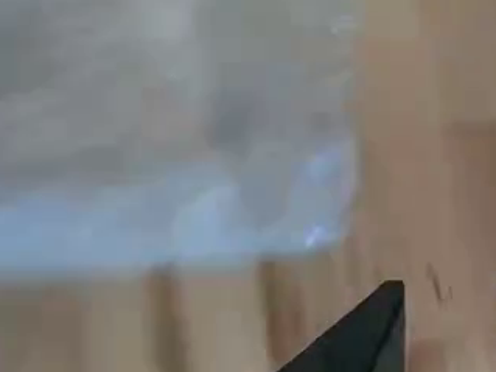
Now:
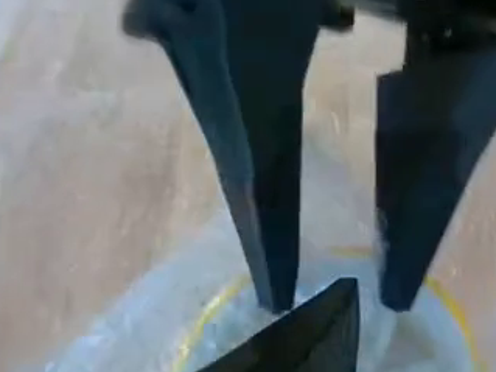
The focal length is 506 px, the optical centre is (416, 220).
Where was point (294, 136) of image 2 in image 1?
moved
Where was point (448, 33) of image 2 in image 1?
moved
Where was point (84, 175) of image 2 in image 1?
out of view
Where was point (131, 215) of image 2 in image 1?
out of view
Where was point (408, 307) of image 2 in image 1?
moved
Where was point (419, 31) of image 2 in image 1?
moved
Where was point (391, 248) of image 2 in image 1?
moved
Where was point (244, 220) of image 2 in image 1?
moved
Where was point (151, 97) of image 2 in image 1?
out of view
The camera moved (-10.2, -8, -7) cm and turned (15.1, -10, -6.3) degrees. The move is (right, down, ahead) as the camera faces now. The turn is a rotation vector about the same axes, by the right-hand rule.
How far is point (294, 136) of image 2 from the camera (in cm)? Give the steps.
In image 1: it moved, so can't triangulate
Estimated depth ~ 11.4 cm
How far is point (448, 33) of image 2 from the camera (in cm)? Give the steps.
In image 1: it moved, so can't triangulate
Estimated depth ~ 14.1 cm
